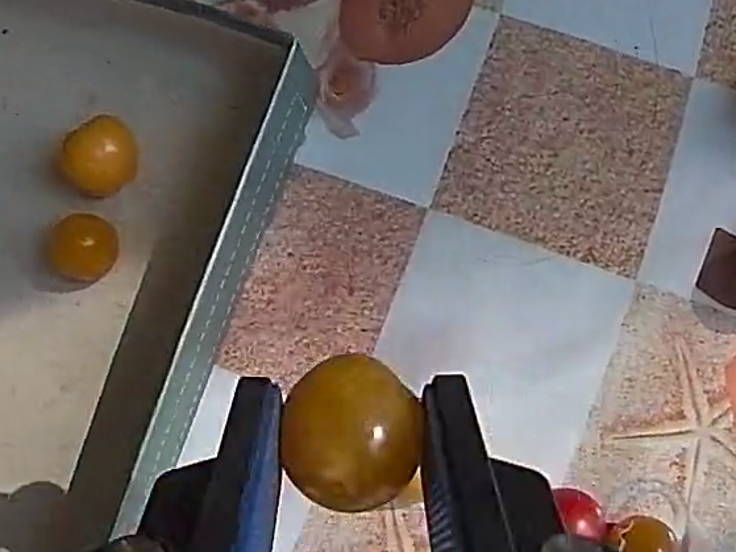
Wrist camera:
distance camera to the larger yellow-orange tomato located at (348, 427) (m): 0.11
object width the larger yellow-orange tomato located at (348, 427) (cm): 2
